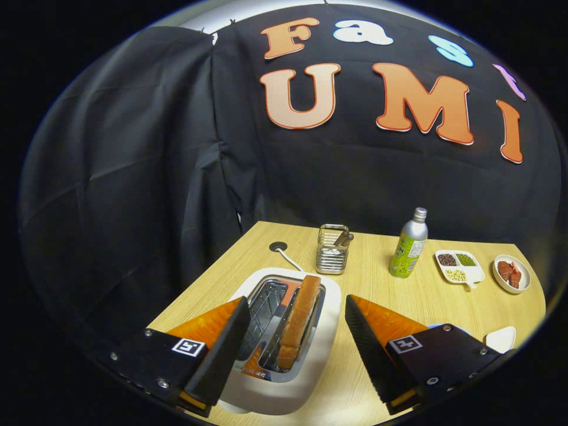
distance camera to the white toaster at <322, 361>:
11.7 centimeters
depth reading for the spot at <207, 322>:
9.5 centimeters
direct distance the white toaster at <322, 361>–the green bottle at <408, 251>:
35.3 centimeters
range to the utensil holder at <333, 248>:
40.8 centimeters
depth order the spot at <181, 180> vs the green bottle at <408, 251> - farther:
The spot at <181, 180>
measured distance the spot at <413, 262> to the utensil holder at <333, 248>:
20.5 centimeters
